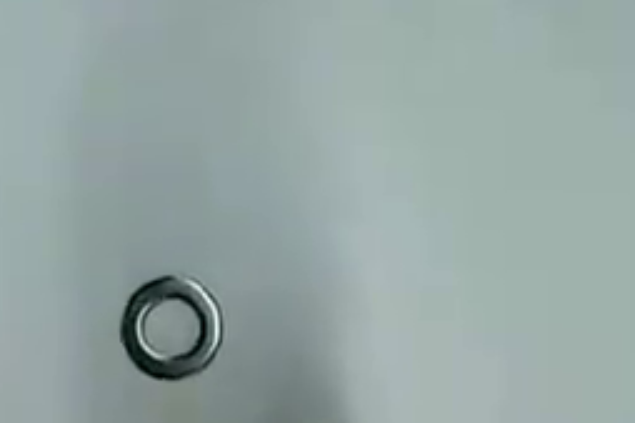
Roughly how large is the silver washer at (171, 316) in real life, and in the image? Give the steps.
True size ≈ 3.6 cm
Opposite edges: (171, 276), (171, 379)
Apparent size = 379 − 276 = 103 px
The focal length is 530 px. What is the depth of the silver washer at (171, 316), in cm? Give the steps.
Depth = focal length × true size ÷ apparent size = 530 × 3.6 ÷ 103 = 18.5 cm
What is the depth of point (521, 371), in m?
0.184
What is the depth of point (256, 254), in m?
0.189
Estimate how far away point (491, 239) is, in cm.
19.7
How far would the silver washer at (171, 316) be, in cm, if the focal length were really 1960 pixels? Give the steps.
Depth = focal length × true size ÷ apparent size = 1960 × 3.6 ÷ 103 = 68.5 cm
